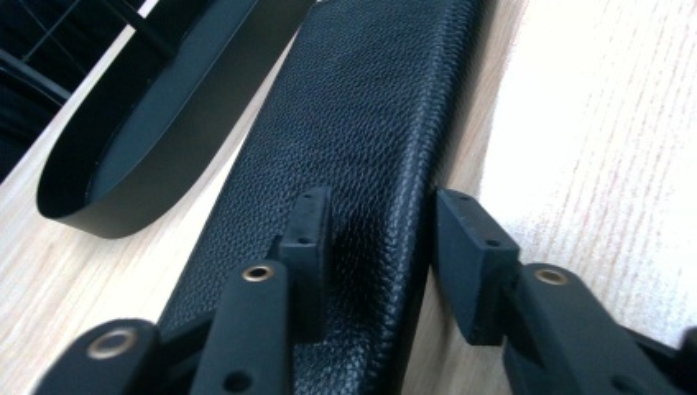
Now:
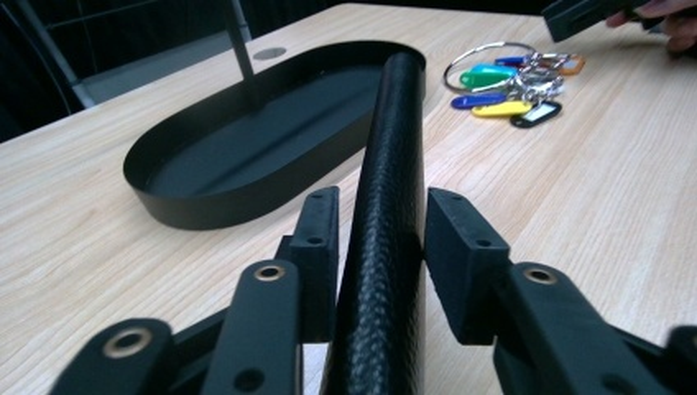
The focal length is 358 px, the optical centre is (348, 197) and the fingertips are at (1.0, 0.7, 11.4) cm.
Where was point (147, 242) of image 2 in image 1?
[92, 265]
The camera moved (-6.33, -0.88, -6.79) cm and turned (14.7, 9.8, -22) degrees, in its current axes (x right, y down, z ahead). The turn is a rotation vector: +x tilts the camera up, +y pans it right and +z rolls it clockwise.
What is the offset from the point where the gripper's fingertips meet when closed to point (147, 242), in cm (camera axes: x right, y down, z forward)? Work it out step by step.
Same point in image 1: (92, 265)
Lens distortion: small
With the camera's turn undone = (92, 265) rotated by (-14.7, -9.8, 22) degrees = (-60, 243)
Disparity in x = -60 − 147 = -207 px
Pixels from centre = -60 − 348 = -408 px
Depth = (focal length × move right − pixels from centre × move ahead) / disparity = (358 × (-6.33) − (-408) × (-6.79)) / (-207) = (-2266.14 − 2770.32) / (-207) = -5036.46 / (-207) = 24.3 cm
Right of the camera ≈ -13.8 cm
Down from the camera ≈ 3.1 cm
Offset = (right, down, depth) − fingertips = (-13.8, 3.1, 24.3) − (1.0, 0.7, 11.4) = (-14.8, 2.4, 12.9) cm
Is that point where the fingertips would close? no
